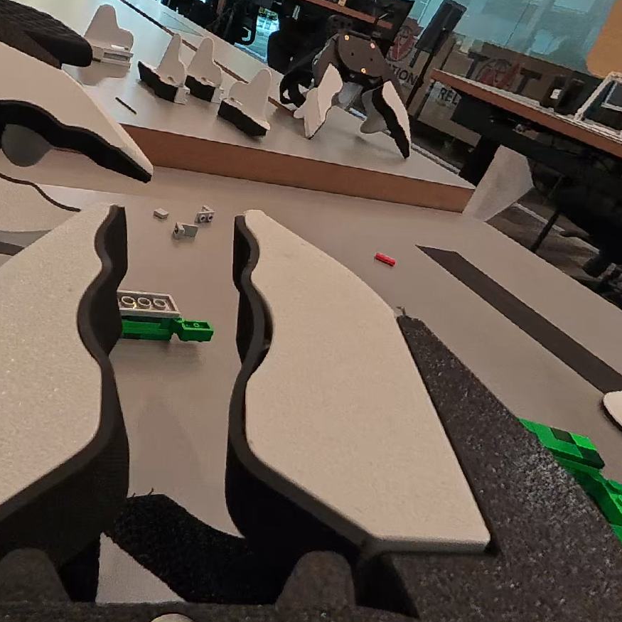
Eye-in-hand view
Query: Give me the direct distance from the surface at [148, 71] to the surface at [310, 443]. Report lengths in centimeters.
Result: Roughly 57.7 cm.
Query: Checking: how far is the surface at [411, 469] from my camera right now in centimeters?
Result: Roughly 7.6 cm.
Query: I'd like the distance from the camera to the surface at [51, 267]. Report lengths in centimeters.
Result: Roughly 9.5 cm.
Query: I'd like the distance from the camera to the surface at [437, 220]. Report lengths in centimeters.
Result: Roughly 65.1 cm.
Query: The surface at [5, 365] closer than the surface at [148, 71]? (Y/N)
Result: Y.
